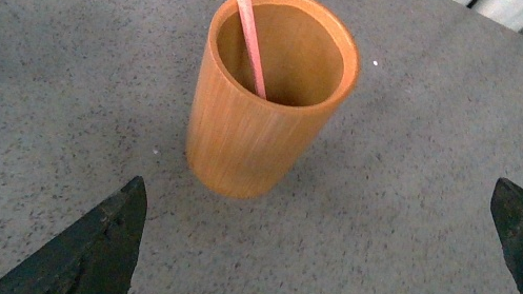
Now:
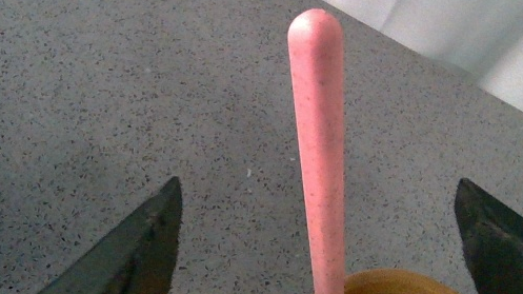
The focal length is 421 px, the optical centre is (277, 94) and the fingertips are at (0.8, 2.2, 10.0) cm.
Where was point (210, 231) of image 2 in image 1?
[179, 50]
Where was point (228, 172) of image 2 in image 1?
[188, 16]
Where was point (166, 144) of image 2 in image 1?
out of view
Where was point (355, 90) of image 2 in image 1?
out of view
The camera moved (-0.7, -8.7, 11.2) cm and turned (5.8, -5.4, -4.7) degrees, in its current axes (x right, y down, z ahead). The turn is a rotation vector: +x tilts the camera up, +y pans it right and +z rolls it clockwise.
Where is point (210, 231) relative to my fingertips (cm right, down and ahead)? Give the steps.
Same point in image 1: (179, 50)
Lens distortion: small
Without the rotation = (179, 50) rotated by (-5.8, 5.4, 4.7) degrees = (223, 87)
Parallax in y = 87 - 231 = -144 px
Pixels from centre = 87 - 94 = -7 px
Depth = (focal length × move down - pixels from centre × move ahead) / parallax = (421 × (-8.7) - (-7) × 11.2) / (-144) = (-3662.7 - (-78.4)) / (-144) = -3584.3 / (-144) = 24.9 cm
Right of the camera = (x - centre x) × depth / focal length = (210 - 277) × 24.9 / 421 = -4.0 cm
Down from the camera = (y - centre y) × depth / focal length = (231 - 94) × 24.9 / 421 = 8.1 cm
From the fingertips = (right, down, depth) - fingertips = (-4.0, 8.1, 24.9) - (0.8, 2.2, 10.0) = (-4.8, 5.9, 14.9) cm
Between the fingers? no
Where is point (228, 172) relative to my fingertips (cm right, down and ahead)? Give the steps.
Same point in image 1: (188, 16)
Lens distortion: small
Without the rotation = (188, 16) rotated by (-5.8, 5.4, 4.7) degrees = (234, 55)
Parallax in y = 55 - 172 = -117 px
Pixels from centre = 55 - 94 = -39 px
Depth = (focal length × move down - pixels from centre × move ahead) / parallax = (421 × (-8.7) - (-39) × 11.2) / (-117) = (-3662.7 - (-436.8)) / (-117) = -3225.9 / (-117) = 27.6 cm
Right of the camera = (x - centre x) × depth / focal length = (228 - 277) × 27.6 / 421 = -3.2 cm
Down from the camera = (y - centre y) × depth / focal length = (172 - 94) × 27.6 / 421 = 5.1 cm
From the fingertips = (right, down, depth) - fingertips = (-3.2, 5.1, 27.6) - (0.8, 2.2, 10.0) = (-4.0, 2.9, 17.6) cm
Between the fingers? no
